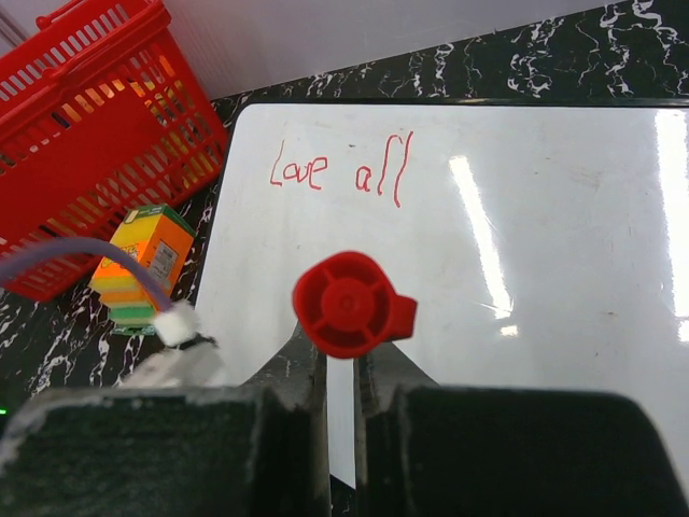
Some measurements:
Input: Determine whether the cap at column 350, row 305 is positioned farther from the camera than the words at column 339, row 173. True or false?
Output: false
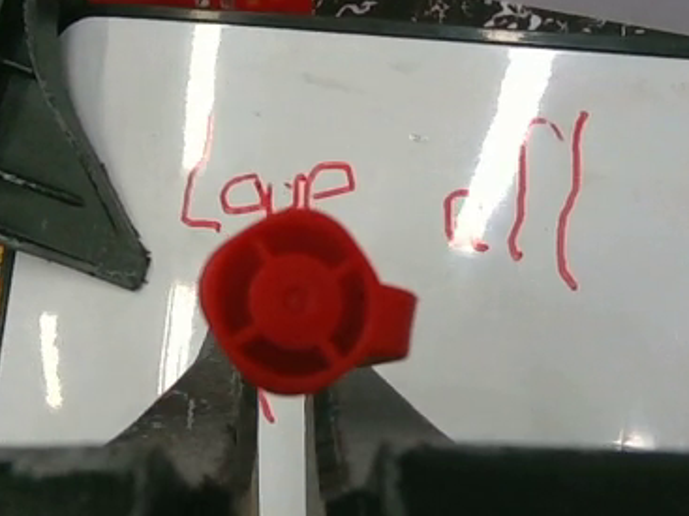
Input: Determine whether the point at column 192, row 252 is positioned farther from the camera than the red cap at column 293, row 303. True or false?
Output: true
